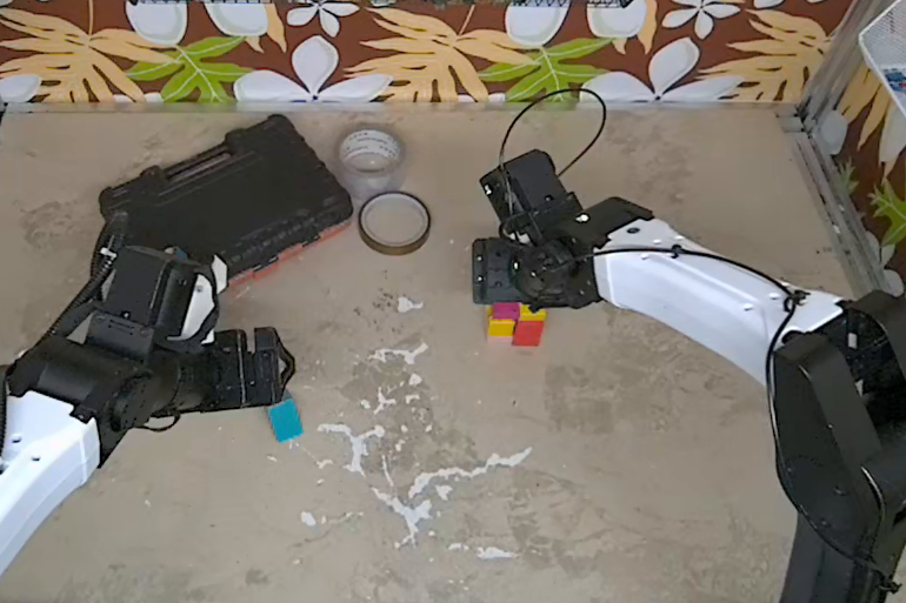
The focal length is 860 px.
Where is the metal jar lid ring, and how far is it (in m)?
(387, 215), 1.105 m
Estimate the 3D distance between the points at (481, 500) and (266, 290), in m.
0.344
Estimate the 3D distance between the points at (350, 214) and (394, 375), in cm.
21.3
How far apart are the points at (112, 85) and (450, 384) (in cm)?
65.2
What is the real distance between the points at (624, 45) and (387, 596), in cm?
77.3
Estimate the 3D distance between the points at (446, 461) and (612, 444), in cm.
18.3
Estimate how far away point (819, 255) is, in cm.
107.8
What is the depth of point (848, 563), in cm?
53.8
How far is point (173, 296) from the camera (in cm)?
65.0
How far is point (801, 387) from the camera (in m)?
0.494
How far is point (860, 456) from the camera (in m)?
0.498
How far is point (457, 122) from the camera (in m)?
1.225
